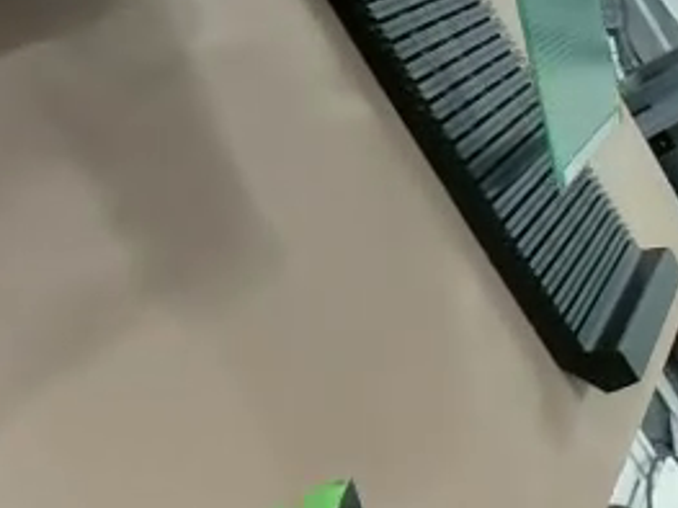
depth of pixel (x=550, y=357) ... 0.637 metres
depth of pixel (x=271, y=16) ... 0.564 metres
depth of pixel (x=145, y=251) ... 0.426 metres
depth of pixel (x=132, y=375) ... 0.395 metres
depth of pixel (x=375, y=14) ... 0.609 metres
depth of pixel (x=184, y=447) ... 0.397 metres
